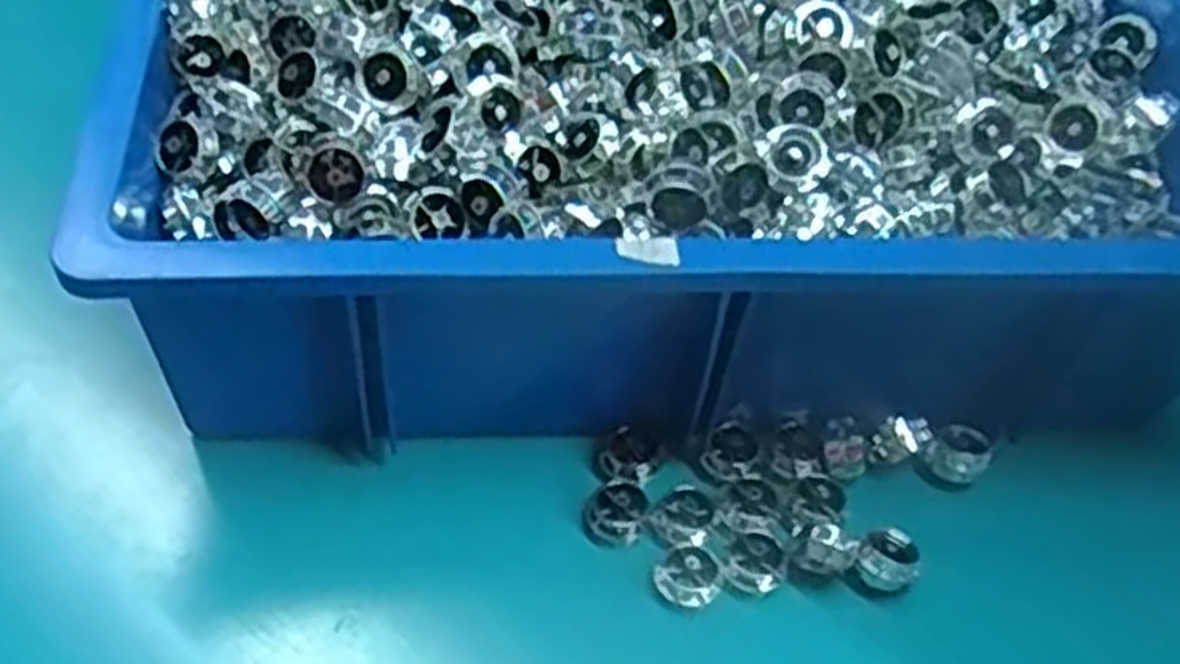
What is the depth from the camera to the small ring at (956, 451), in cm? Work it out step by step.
Opposite edges: (919, 455), (993, 455)
Real size parallel to the image plane ~ 3.0 cm
Size in the image = 993 - 919 = 74 px
Focal length ~ 1130 px
Depth = focal length * real size / size in the image = 1130 * 3.0 / 74 = 45.8 cm
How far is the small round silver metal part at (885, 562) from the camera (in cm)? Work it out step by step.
Opposite edges: (850, 567), (920, 566)
Real size parallel to the image plane ~ 2.6 cm
Size in the image = sqrt((920 - 850)**2 + (567 - 566)**2) = 70 px
Depth = focal length * real size / size in the image = 1130 * 2.6 / 70 = 42.0 cm
